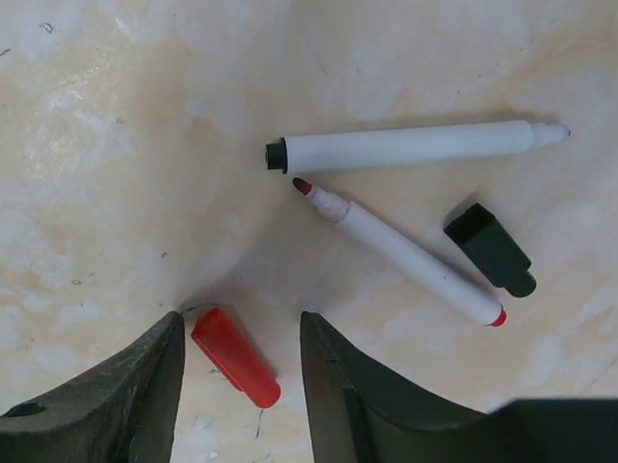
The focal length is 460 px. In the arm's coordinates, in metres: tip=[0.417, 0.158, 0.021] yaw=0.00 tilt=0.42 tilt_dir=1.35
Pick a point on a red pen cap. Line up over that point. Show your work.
Red pen cap: at (235, 357)
Spot straight below the gripper: (243, 310)
Offset right in the picture ~ -0.003 m
Offset up in the picture ~ -0.013 m
Picture right, in the arm's axes = (cos(yaw), sin(yaw)) = (cos(0.00), sin(0.00)) = (1.000, 0.000)
Picture up, in the arm's axes = (-sin(yaw), cos(yaw)) = (0.000, 1.000)
Move = offset right * picture right + offset up * picture up = -0.003 * (1.000, 0.000) + (-0.013) * (0.000, 1.000) = (-0.003, -0.013) m
New position = tip + move = (0.417, 0.158) + (-0.003, -0.013) = (0.414, 0.145) m
Length of the move = sqrt((-0.003)**2 + (-0.013)**2) = 0.013 m
Already lined up (within 0.02 m)? 0.013 < 0.02, so yes
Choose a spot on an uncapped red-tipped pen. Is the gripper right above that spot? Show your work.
Uncapped red-tipped pen: at (396, 251)
Spot straight below the gripper: (243, 310)
Offset right in the picture ~ 0.045 m
Offset up in the picture ~ 0.023 m
Picture right, in the arm's axes = (cos(yaw), sin(yaw)) = (cos(0.00), sin(0.00)) = (1.000, 0.000)
Picture up, in the arm's axes = (-sin(yaw), cos(yaw)) = (0.000, 1.000)
Move = offset right * picture right + offset up * picture up = 0.045 * (1.000, 0.000) + 0.023 * (0.000, 1.000) = (0.045, 0.023) m
New position = tip + move = (0.417, 0.158) + (0.045, 0.023) = (0.462, 0.181) m
Length of the move = sqrt(0.045**2 + 0.023**2) = 0.051 m
Lined up (within 0.02 m)? 0.051 >= 0.02, so no
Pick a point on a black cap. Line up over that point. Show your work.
Black cap: at (489, 249)
Spot straight below the gripper: (243, 310)
Offset right in the picture ~ 0.072 m
Offset up in the picture ~ 0.025 m
Picture right, in the arm's axes = (cos(yaw), sin(yaw)) = (cos(0.00), sin(0.00)) = (1.000, 0.000)
Picture up, in the arm's axes = (-sin(yaw), cos(yaw)) = (0.000, 1.000)
Move = offset right * picture right + offset up * picture up = 0.072 * (1.000, 0.000) + 0.025 * (0.000, 1.000) = (0.072, 0.025) m
New position = tip + move = (0.417, 0.158) + (0.072, 0.025) = (0.489, 0.183) m
Length of the move = sqrt(0.072**2 + 0.025**2) = 0.076 m
Already lined up (within 0.02 m)? 0.076 >= 0.02, so no
